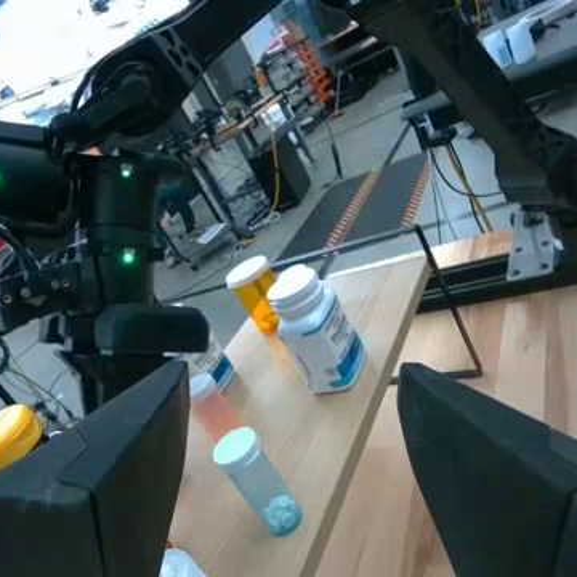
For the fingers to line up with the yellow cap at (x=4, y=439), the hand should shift 12.8cm left.
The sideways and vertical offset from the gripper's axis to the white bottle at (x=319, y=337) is 3.7cm right and 9.3cm down.
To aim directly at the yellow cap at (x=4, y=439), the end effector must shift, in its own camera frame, down.
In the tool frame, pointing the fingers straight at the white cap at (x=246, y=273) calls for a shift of 1.4cm left and 9.5cm down.
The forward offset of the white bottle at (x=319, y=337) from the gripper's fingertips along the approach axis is 22.5cm.
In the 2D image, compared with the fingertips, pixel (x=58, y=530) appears lower.
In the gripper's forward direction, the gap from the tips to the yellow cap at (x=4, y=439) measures 11.3cm.
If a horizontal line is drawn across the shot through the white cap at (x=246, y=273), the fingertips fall below it.
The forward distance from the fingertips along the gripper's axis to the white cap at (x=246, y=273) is 37.2cm.
